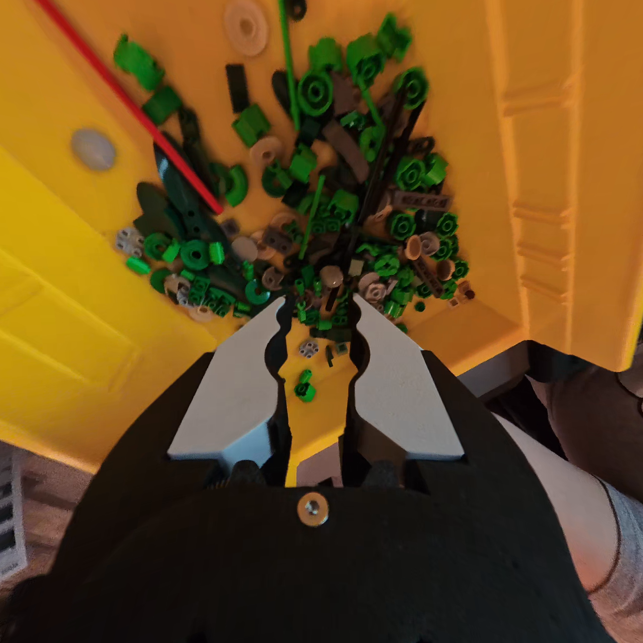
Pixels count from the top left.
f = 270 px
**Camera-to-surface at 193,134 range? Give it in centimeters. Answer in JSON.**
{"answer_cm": 12.6}

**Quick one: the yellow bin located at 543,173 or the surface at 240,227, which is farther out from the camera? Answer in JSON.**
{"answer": "surface at 240,227"}

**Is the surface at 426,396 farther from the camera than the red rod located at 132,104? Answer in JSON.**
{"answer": false}

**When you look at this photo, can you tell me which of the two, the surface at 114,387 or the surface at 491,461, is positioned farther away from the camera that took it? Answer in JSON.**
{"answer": "surface at 114,387"}

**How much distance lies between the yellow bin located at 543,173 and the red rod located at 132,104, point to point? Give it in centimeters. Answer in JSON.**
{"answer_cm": 17.5}

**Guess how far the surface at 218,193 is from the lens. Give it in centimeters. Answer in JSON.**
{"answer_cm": 14.2}

